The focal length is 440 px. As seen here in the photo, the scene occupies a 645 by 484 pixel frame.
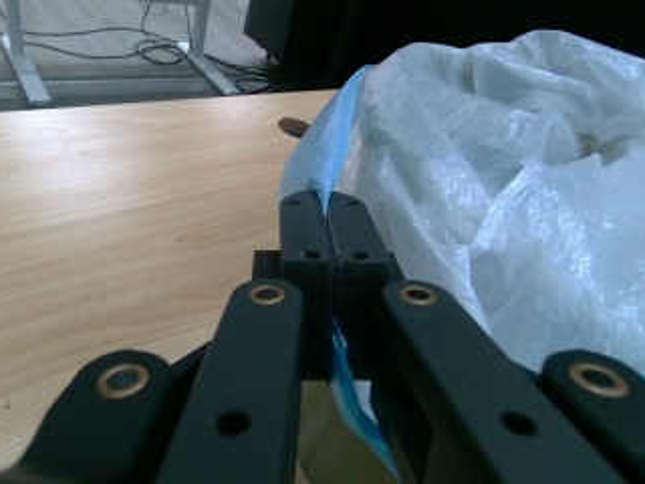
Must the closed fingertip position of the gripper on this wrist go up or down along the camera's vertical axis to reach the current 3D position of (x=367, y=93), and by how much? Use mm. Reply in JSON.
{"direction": "up", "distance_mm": 51}

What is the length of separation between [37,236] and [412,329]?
0.320 m

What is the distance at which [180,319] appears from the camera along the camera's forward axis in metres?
0.294

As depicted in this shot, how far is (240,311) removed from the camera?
0.071 meters

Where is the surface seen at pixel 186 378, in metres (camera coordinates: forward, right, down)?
(0.066, -0.021, 0.021)

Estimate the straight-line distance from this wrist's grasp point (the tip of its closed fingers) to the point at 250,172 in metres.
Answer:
0.353

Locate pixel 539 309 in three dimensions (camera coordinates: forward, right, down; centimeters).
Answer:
(13.8, 6.6, 2.1)

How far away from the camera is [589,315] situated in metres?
0.135

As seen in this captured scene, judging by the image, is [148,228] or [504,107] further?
[148,228]

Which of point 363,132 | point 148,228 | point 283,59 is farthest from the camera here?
point 283,59

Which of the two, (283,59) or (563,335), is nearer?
(563,335)

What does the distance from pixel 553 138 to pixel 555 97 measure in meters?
0.024

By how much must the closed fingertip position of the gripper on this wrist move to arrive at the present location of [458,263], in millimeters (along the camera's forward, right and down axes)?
(28, 44, 11)

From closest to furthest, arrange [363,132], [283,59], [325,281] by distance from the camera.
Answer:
[325,281]
[363,132]
[283,59]

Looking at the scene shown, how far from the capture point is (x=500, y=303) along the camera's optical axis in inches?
5.46

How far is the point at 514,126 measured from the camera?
17.9cm

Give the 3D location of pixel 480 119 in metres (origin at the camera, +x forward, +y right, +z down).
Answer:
(0.178, 0.062, -0.049)

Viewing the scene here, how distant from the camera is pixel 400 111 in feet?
0.546

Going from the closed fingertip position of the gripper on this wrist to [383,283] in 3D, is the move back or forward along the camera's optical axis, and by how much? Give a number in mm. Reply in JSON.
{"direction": "back", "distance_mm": 20}

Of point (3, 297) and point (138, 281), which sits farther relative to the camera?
point (138, 281)

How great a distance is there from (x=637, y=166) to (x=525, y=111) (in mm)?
47

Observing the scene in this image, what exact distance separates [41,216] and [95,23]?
2107 mm

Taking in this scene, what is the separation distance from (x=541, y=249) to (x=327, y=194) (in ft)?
0.248

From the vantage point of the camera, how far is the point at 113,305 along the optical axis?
0.284 metres

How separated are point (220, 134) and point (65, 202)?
195mm

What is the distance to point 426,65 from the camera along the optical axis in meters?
0.188

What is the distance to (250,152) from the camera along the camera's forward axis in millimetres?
474
